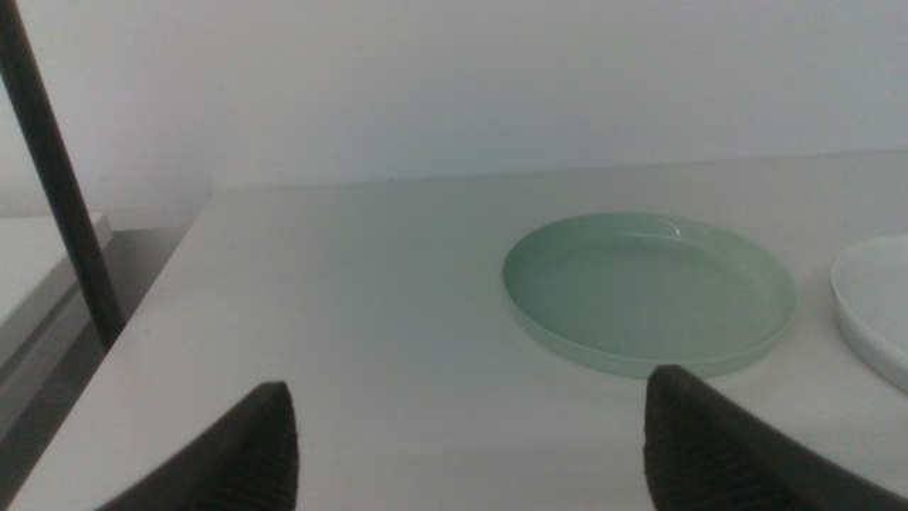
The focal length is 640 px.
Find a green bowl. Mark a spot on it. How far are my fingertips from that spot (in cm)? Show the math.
Where the fingertips would meet: at (481, 413), depth: about 11.9 cm
Green bowl: at (649, 290), depth: about 43.6 cm
Ahead = object depth - fingertip depth = 43.6 - 11.9 = 31.7 cm
Right of the fingertips: about 12.4 cm
Down from the fingertips: about -0.7 cm
Distance = sqrt(ahead^2 + right^2 + down^2) = sqrt(31.7^2 + 12.4^2 + (-0.7)^2) = 34.0 cm
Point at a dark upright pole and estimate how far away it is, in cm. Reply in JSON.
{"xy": [58, 185], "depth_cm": 37.2}
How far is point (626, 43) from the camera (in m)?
0.574
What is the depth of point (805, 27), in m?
0.573
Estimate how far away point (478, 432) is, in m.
0.332
